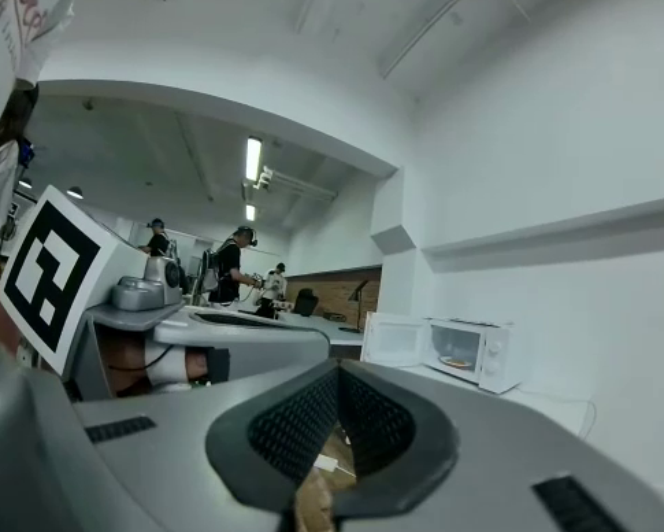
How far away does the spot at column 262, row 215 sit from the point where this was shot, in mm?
5892

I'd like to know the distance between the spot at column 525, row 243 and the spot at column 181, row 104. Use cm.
237.8

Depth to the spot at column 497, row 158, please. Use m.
0.898

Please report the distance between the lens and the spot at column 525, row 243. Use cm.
84.7

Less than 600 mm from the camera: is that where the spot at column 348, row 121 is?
no

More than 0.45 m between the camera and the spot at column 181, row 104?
yes

